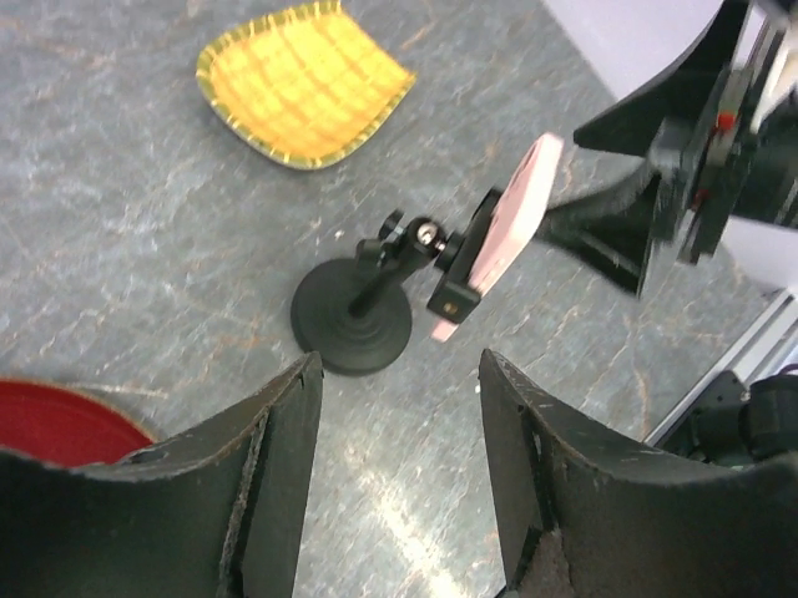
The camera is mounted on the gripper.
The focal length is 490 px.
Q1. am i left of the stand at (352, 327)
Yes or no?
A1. No

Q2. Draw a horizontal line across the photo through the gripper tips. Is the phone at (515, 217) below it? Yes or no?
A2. No.

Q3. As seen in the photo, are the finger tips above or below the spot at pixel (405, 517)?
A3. In the photo, the finger tips are above the spot at pixel (405, 517).

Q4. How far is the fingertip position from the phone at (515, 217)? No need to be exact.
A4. roughly 12 cm

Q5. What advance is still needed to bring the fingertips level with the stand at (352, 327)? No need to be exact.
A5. 18 cm more.

